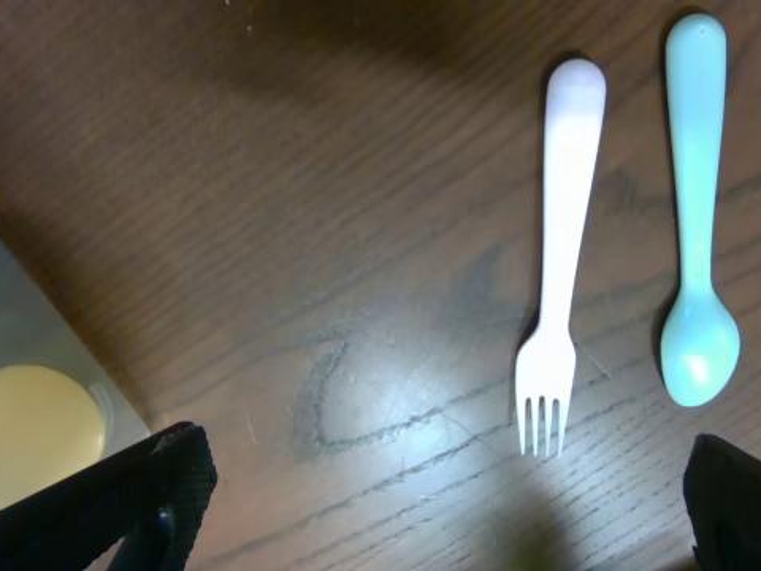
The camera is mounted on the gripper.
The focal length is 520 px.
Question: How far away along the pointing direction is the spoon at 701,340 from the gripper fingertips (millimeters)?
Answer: 111 millimeters

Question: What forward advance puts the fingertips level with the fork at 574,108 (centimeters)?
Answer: 12.7 centimeters

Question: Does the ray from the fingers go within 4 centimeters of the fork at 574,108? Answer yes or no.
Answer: no

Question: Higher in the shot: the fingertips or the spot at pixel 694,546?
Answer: the fingertips

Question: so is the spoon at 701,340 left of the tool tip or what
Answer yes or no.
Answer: no

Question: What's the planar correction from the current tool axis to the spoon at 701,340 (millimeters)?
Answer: 106 millimeters right, 38 millimeters down

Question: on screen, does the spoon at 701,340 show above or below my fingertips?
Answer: above

